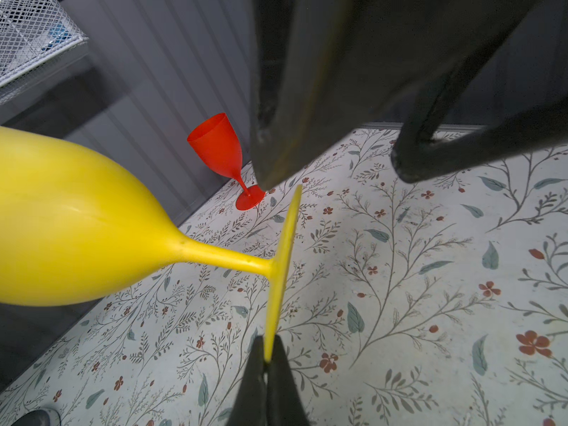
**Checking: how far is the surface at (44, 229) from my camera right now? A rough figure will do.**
around 0.09 meters

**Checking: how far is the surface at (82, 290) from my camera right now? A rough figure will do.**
around 0.10 meters

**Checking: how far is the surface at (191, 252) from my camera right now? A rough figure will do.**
around 0.11 meters

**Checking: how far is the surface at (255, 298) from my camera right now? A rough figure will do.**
around 0.34 meters

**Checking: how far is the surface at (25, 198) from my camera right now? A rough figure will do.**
around 0.09 meters

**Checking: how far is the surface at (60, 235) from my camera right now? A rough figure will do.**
around 0.09 meters

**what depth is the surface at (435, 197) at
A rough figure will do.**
around 0.33 meters

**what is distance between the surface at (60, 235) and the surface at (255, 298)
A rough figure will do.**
around 0.27 meters

